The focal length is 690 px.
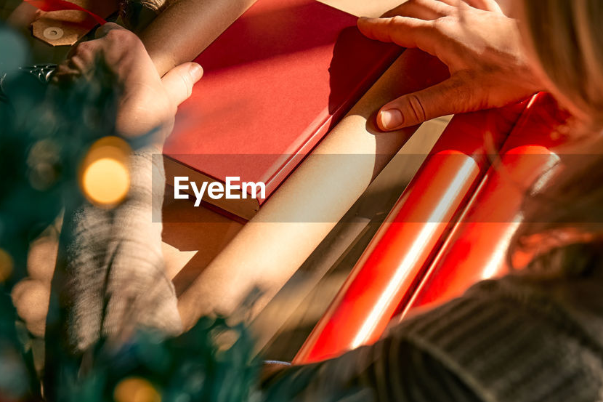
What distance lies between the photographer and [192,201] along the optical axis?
802 millimetres

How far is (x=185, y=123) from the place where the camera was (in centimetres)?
38

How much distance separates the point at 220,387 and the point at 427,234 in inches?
19.4

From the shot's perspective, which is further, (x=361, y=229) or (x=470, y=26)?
(x=361, y=229)

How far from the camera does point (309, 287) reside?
3.15ft

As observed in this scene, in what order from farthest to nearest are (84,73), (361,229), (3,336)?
(361,229), (84,73), (3,336)

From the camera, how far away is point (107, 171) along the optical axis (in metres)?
0.34

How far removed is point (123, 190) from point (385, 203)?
0.74 metres

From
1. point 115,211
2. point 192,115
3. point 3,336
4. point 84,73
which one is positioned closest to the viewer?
point 3,336

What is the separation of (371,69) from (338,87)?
57 millimetres

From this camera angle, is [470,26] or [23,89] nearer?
[23,89]

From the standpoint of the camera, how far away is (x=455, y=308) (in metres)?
0.49

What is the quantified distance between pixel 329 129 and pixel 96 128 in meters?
0.50

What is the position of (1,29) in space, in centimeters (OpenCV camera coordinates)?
(-13, -8, 31)

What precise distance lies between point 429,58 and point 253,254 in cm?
37

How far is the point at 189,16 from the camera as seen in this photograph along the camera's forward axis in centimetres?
86

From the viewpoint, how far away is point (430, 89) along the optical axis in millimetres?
814

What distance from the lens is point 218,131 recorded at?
2.49 feet

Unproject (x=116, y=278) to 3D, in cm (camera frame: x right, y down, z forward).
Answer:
(-12, 5, 44)

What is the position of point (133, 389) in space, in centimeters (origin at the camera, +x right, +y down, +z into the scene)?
(-7, 8, 30)

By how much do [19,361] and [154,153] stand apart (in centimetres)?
44

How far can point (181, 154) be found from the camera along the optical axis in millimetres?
740

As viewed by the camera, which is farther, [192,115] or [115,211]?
[115,211]
